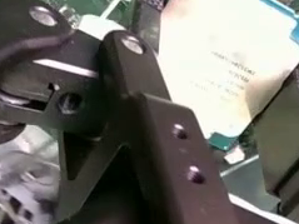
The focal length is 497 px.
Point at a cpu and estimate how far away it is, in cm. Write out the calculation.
Position in the image: (248, 44)
Edge pixels: (165, 6), (275, 91)
Apparent size = sqrt((275 - 165)^2 + (91 - 6)^2) = 139 px
Actual size ≈ 4.3 cm
Distance from the camera = focal length * actual size / apparent size = 497 * 4.3 / 139 = 15.4 cm
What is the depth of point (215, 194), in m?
0.078
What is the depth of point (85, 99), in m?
0.107
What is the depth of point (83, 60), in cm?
10.8
